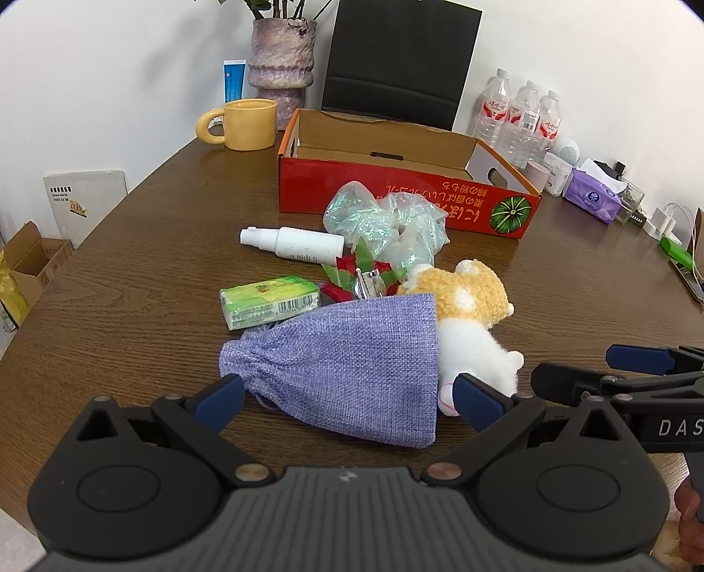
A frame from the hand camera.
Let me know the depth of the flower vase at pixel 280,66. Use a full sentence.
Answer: From the viewpoint of this photo, the flower vase at pixel 280,66 is 490 millimeters away.
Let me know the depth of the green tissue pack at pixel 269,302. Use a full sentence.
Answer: From the viewpoint of this photo, the green tissue pack at pixel 269,302 is 214 millimeters away.
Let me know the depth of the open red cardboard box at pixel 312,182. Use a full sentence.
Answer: From the viewpoint of this photo, the open red cardboard box at pixel 312,182 is 340 millimeters away.
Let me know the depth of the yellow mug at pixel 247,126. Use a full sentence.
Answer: From the viewpoint of this photo, the yellow mug at pixel 247,126 is 470 millimeters away.
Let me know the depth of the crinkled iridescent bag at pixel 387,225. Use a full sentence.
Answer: From the viewpoint of this photo, the crinkled iridescent bag at pixel 387,225 is 287 millimeters away.
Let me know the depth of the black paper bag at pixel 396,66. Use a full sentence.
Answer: From the viewpoint of this photo, the black paper bag at pixel 396,66 is 486 millimeters away.
